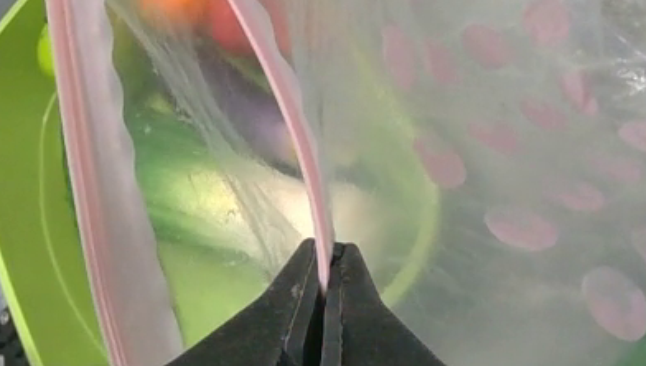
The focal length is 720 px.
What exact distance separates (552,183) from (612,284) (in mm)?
63

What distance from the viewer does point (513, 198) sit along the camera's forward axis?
395mm

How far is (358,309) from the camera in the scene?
103 millimetres

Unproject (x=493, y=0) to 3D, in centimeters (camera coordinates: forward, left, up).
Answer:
(44.0, -10.7, 11.4)

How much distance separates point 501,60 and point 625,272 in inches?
5.61

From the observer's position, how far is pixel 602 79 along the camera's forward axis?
1.324 ft

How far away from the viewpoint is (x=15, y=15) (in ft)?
1.753

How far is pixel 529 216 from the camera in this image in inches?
15.43

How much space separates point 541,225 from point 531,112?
6.8 centimetres

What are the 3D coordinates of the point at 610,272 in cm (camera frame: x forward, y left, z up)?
(37.5, -15.4, -4.8)

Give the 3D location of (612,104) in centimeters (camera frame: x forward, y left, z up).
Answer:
(39.8, -16.5, 4.5)

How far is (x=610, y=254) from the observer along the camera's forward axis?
378mm

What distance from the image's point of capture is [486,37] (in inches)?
17.00

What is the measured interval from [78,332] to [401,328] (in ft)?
1.303

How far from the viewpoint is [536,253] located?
0.386 m

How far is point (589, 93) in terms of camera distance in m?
0.406
